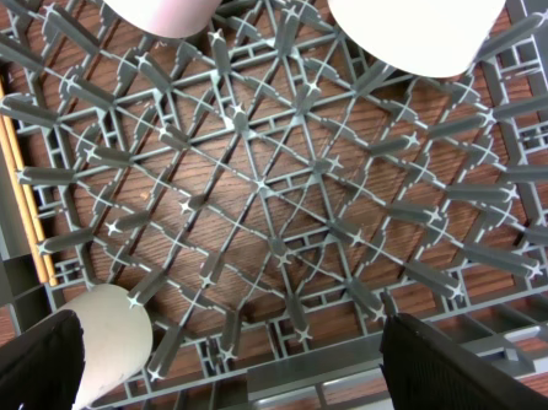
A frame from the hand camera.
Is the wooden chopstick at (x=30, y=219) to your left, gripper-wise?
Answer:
yes
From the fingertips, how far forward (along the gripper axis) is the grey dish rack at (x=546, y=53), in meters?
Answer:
0.269 m
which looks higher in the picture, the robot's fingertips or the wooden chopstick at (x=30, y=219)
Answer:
the wooden chopstick at (x=30, y=219)
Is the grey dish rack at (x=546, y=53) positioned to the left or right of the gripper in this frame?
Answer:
right
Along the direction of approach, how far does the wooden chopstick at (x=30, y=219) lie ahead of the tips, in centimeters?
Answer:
22.6 cm
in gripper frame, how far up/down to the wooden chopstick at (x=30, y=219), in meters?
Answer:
down: 0.095 m
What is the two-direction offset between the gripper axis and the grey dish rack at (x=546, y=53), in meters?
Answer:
right: 0.255 m; up: 0.037 m
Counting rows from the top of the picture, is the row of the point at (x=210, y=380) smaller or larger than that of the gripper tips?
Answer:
larger
